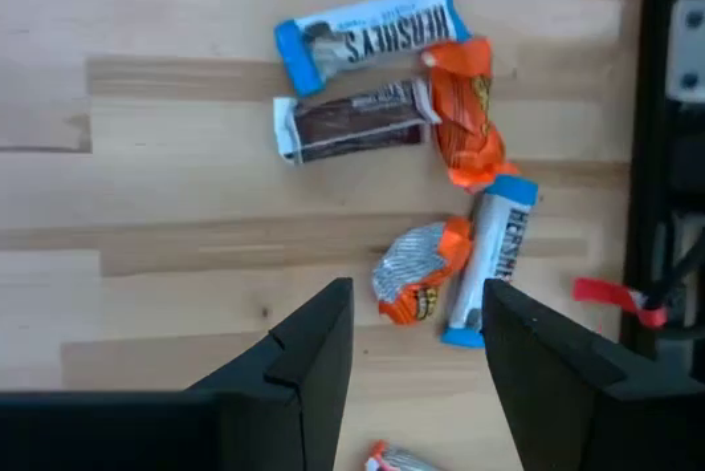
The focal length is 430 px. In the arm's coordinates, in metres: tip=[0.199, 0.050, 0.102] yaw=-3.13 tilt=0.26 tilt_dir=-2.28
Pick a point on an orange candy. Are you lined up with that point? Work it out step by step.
Orange candy: at (412, 273)
Spot straight below the gripper: (369, 228)
Offset right in the image ≈ 0.019 m
Offset up in the image ≈ -0.020 m
Image right, in the arm's axes = (cos(yaw), sin(yaw)) = (cos(-3.13), sin(-3.13)) = (-1.000, -0.012)
Image up, in the arm's axes = (-sin(yaw), cos(yaw)) = (0.012, -1.000)
Move = offset right × image right + offset up × image up = 0.019 × (-1.000, -0.012) + (-0.020) × (0.012, -1.000) = (-0.019, 0.020) m
Goal = tip + move = (0.199, 0.050) + (-0.019, 0.020) = (0.180, 0.070) m
Distance to move = √((-0.019)² + 0.020²) = 0.028 m
Lined up (within 0.02 m)? 0.028 ≥ 0.02, so no
